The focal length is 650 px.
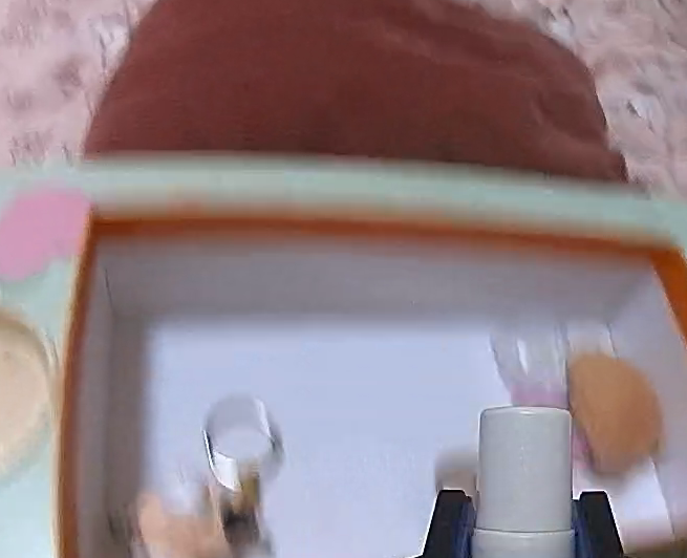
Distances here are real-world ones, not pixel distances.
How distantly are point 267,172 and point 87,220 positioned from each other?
13.1 centimetres

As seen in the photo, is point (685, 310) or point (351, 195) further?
point (351, 195)

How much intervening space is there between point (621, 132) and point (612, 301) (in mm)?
412

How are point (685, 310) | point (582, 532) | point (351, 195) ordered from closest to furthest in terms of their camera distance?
point (582, 532)
point (685, 310)
point (351, 195)

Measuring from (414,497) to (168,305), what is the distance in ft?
0.41

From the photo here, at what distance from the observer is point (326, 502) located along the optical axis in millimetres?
234

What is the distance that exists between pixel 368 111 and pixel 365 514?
20.3 cm

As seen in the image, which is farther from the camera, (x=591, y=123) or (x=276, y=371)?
(x=591, y=123)

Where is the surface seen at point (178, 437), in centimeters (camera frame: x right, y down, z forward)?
(-6.5, 5.8, 23.9)

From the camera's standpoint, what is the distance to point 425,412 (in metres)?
0.26

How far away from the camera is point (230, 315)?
264mm

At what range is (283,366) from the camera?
0.867 feet

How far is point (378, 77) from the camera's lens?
13.32 inches

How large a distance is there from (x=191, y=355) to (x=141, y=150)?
0.13 metres

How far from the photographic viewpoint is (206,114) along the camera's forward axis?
0.33 metres

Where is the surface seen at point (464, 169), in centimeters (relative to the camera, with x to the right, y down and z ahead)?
(6.5, -6.1, 34.9)

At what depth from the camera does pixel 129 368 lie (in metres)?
0.25

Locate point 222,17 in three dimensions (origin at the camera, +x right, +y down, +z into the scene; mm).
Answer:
(-75, -148, 345)

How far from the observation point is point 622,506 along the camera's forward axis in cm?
24.9

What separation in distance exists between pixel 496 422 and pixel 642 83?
69.5 centimetres

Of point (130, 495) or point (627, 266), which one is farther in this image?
point (627, 266)

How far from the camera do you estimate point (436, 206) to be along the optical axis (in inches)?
13.25

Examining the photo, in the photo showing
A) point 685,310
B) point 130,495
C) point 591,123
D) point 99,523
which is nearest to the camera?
point 99,523
